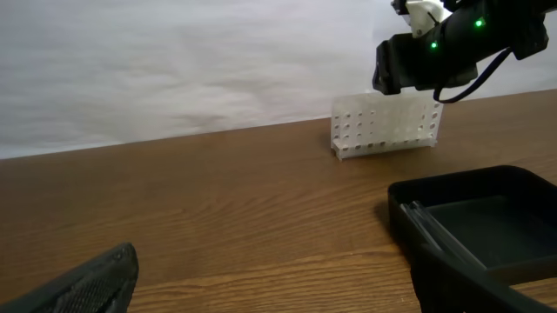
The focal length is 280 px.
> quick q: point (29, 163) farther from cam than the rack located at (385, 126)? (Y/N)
Y
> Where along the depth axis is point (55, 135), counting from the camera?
58.2 centimeters
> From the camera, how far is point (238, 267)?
30.5 centimeters
